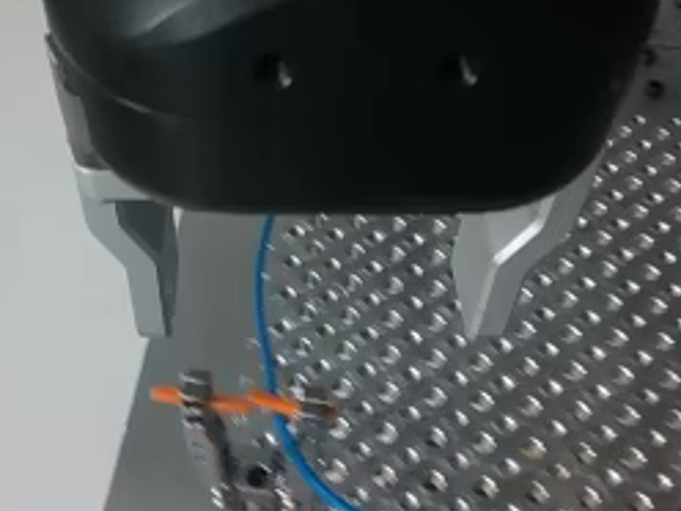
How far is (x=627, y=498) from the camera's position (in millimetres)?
344

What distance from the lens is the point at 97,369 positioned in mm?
392

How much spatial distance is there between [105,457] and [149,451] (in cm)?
3.1

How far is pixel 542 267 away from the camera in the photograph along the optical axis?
41.6cm

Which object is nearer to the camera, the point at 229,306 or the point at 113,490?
the point at 113,490

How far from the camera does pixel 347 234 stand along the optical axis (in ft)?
1.40

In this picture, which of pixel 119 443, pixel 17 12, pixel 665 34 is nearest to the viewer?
pixel 119 443

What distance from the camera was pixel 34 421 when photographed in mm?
376

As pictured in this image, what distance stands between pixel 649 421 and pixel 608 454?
2.6 cm

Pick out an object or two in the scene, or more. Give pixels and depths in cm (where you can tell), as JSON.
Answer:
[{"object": "cable", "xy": [273, 375]}, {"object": "orange-marked clip", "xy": [245, 402], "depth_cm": 18.2}]

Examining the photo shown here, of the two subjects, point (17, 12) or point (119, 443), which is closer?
point (119, 443)

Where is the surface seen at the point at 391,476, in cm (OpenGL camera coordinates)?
(2.1, -9.1, -34.6)

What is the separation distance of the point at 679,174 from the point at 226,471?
340 mm

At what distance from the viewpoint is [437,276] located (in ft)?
1.35

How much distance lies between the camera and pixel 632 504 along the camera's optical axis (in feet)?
1.14

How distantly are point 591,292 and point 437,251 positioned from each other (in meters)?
0.07

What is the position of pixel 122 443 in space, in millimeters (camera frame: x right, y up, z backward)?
(-93, -81, -349)

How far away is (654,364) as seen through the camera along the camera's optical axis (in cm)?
38.4
